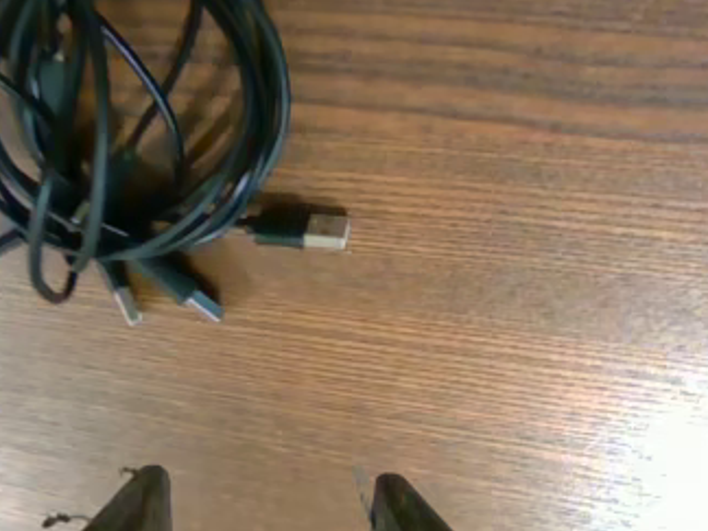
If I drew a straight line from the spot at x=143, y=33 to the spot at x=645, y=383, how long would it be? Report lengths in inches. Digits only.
7.6

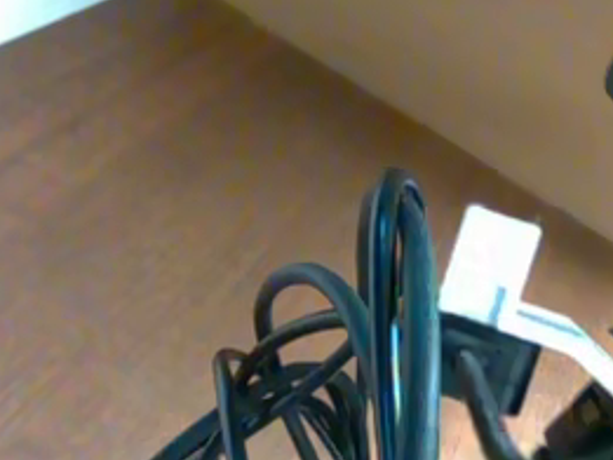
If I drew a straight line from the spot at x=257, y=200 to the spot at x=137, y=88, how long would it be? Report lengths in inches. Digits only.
6.4

